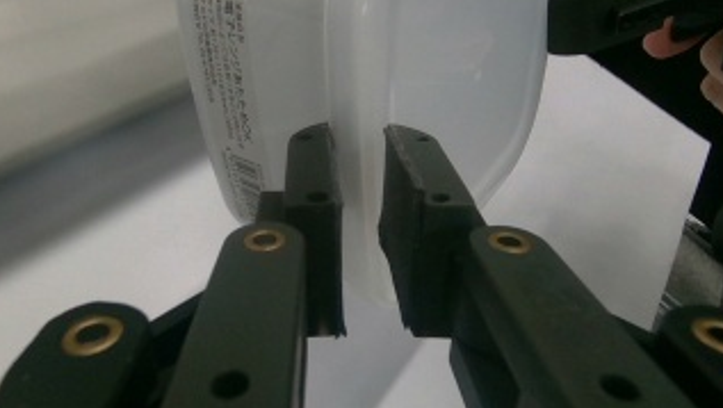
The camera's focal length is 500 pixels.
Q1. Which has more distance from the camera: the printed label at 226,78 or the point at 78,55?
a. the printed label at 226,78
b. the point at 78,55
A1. b

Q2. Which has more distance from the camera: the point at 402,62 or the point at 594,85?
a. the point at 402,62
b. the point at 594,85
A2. b

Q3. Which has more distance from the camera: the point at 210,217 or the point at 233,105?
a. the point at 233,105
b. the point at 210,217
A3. b

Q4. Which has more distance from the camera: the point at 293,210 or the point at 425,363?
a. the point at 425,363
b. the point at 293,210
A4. a

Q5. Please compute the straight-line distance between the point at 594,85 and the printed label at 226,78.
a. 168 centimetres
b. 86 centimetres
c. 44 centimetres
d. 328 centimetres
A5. c

